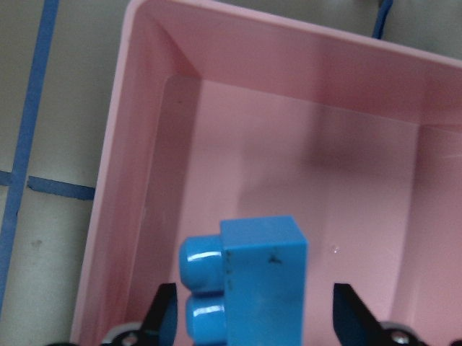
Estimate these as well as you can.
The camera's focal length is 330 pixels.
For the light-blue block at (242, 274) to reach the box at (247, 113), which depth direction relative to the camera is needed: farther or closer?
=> farther
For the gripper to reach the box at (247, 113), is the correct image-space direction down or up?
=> up
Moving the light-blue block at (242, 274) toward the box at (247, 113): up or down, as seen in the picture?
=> up
